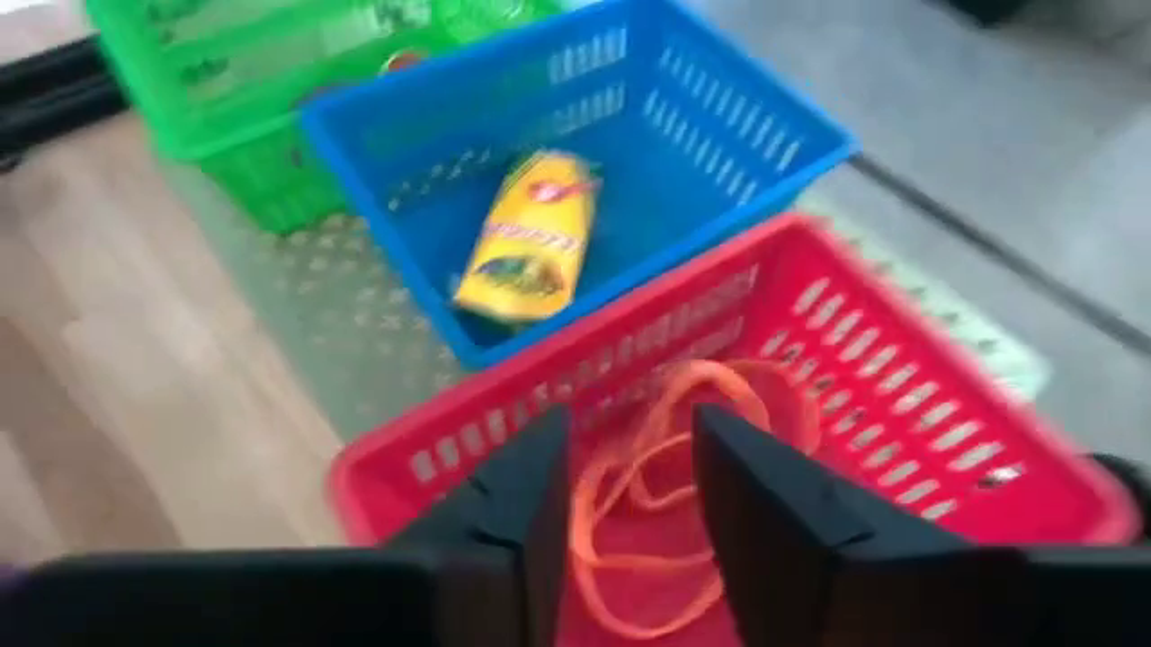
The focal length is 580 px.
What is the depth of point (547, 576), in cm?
7.5
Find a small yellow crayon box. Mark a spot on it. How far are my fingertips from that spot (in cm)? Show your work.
Where the fingertips would meet: at (645, 421), depth ≈ 10.9 cm
Small yellow crayon box: at (524, 234), depth ≈ 19.7 cm
Forward = object depth − fingertip depth = 19.7 − 10.9 = 8.8 cm
Right of the fingertips ≈ -3.2 cm
Down from the fingertips ≈ -4.8 cm
Straight-line distance = √(forward² + right² + down²) = √(8.8² + (-3.2)² + (-4.8)²) = 10.5 cm
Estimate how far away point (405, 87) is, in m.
0.194
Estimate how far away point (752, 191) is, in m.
0.231
